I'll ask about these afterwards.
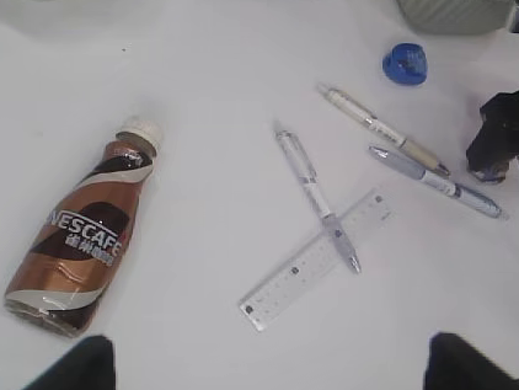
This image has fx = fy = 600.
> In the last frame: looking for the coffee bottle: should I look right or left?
left
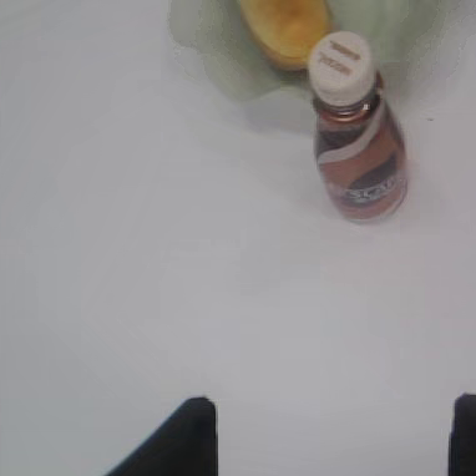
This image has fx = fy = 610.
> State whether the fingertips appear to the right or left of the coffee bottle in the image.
left
